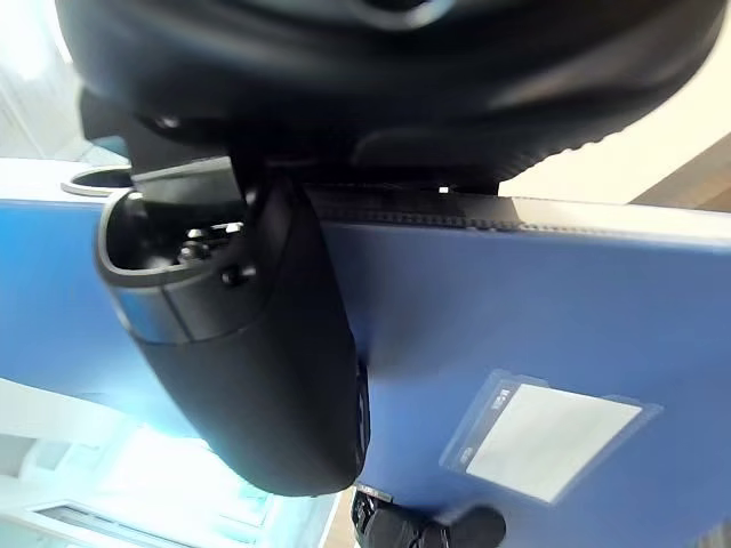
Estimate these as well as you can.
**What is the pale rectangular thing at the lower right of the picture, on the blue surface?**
A white label in a clear holder

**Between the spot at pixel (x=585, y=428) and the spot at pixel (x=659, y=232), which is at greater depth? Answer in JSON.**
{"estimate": "spot at pixel (x=585, y=428)"}

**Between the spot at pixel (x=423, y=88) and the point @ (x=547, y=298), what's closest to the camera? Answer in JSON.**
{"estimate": "spot at pixel (x=423, y=88)"}

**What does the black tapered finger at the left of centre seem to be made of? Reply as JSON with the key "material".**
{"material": "plastic"}

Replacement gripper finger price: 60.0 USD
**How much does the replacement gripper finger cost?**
The replacement gripper finger costs 60.0 USD.

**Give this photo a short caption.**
Black gripper by a blue panel

